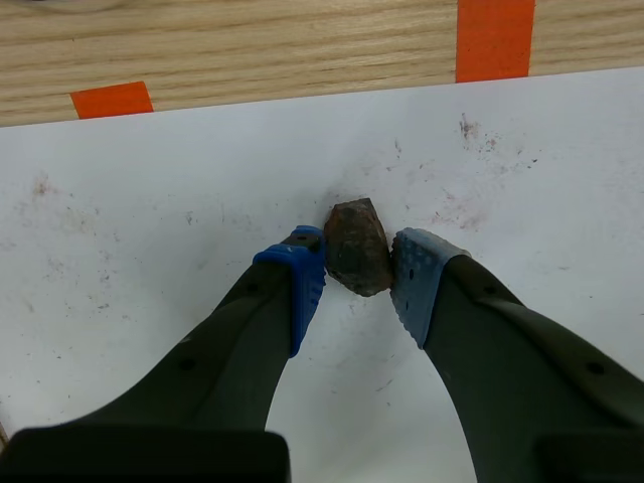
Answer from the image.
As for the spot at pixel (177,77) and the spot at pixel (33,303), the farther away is the spot at pixel (33,303).
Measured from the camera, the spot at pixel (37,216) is twelve centimetres away.
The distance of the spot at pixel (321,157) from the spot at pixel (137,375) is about ten centimetres.
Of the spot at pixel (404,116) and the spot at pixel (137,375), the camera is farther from the spot at pixel (137,375).
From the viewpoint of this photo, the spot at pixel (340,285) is thirteen centimetres away.
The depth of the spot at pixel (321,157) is eleven centimetres.
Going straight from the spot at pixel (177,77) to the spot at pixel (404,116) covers six centimetres.
